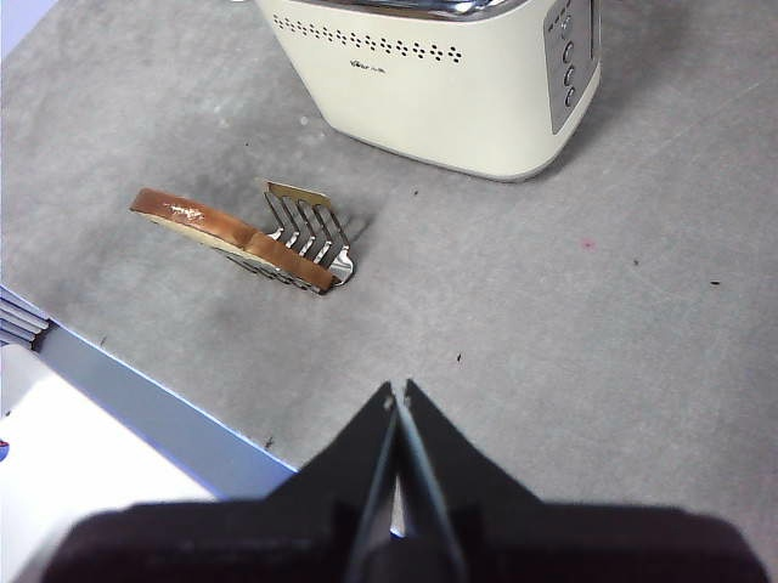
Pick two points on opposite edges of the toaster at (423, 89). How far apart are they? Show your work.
Physical span ≈ 24.2 cm
Endpoints: (309, 89), (595, 89)
Apparent span = 595 − 309 = 286 px
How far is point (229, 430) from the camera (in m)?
0.449
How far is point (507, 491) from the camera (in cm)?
8.3
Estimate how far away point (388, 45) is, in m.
0.374
